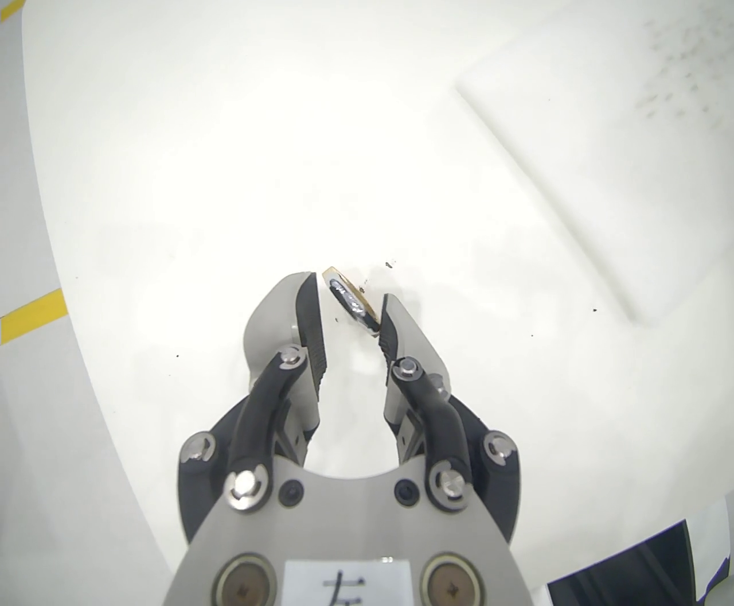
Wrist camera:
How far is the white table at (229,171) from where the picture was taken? about 17.9 centimeters
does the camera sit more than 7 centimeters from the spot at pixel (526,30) yes
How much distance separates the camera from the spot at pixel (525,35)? about 17.0 centimeters
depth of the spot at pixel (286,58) about 17.7 centimeters
